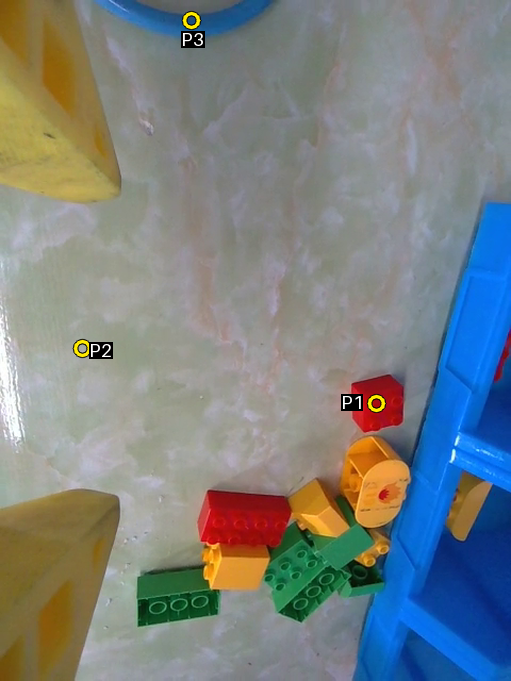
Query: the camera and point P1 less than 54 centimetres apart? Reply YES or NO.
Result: YES
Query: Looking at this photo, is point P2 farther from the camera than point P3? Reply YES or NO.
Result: YES
